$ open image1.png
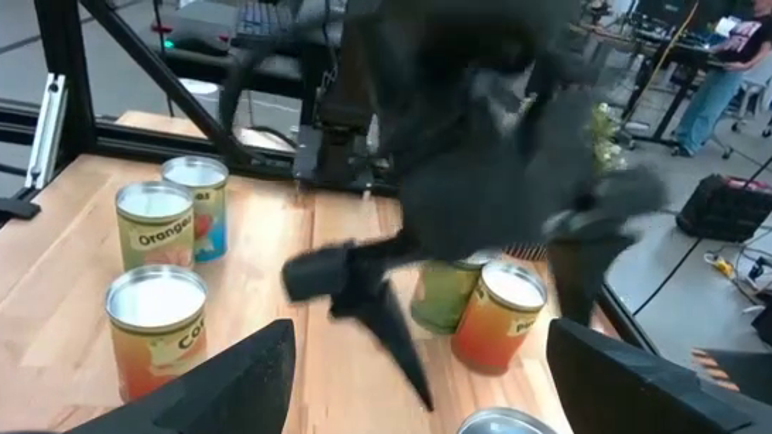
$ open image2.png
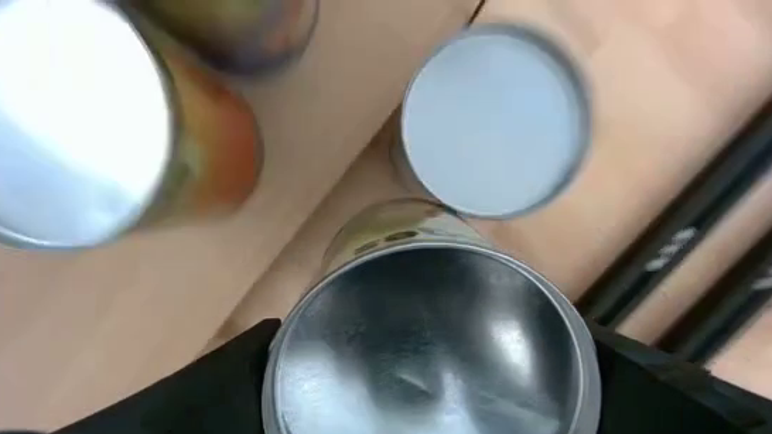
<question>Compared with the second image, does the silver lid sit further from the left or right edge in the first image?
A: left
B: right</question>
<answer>B</answer>
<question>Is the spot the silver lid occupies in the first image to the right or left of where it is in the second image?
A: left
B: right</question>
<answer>A</answer>
